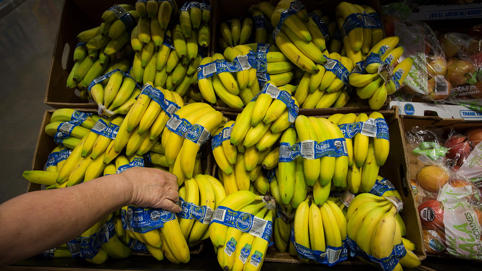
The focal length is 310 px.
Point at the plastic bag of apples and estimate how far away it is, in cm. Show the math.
Location: (447, 190)
Edge pixels: (439, 129), (457, 257)
Apparent size = sqrt((457 - 439)**2 + (257 - 129)**2) = 129 px
Real size ~ 31.1 cm
Distance from the camera = focal length * real size / apparent size = 310 * 31.1 / 129 = 74.7 cm
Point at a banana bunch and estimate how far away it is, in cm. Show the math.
Location: (311, 161)
Edge pixels: (296, 206), (322, 117)
Apparent size = sqrt((322 - 296)**2 + (206 - 117)**2) = 93 px
Real size ~ 19.0 cm
Distance from the camera = focal length * real size / apparent size = 310 * 19.0 / 93 = 63.3 cm
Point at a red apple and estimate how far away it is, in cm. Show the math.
Location: (432, 177)
Edge pixels: (417, 177), (449, 177)
Apparent size = 449 - 417 = 32 px
Real size ~ 7.9 cm
Distance from the camera = focal length * real size / apparent size = 310 * 7.9 / 32 = 76.5 cm
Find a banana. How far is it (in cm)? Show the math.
Location: (287, 168)
Edge pixels: (285, 203), (289, 127)
Apparent size = sqrt((289 - 285)**2 + (203 - 127)**2) = 76 px
Real size ~ 15.7 cm
Distance from the camera = focal length * real size / apparent size = 310 * 15.7 / 76 = 64.0 cm
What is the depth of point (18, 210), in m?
0.426
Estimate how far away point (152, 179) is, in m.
0.599
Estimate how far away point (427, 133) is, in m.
0.836
